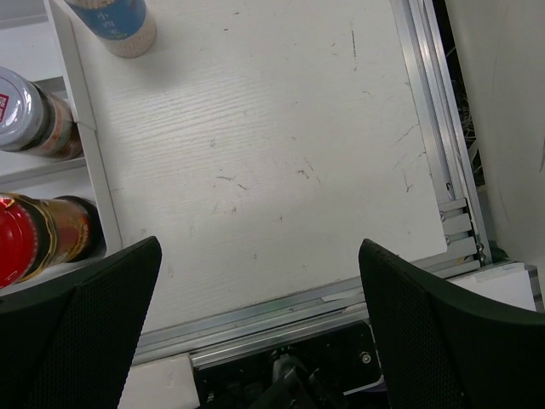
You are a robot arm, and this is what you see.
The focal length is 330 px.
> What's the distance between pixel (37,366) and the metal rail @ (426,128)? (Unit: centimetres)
41.9
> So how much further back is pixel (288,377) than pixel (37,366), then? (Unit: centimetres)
18.2
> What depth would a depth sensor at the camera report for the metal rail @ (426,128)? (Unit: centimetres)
39.5
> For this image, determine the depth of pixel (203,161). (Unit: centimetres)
35.8
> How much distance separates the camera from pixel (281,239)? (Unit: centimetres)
36.6
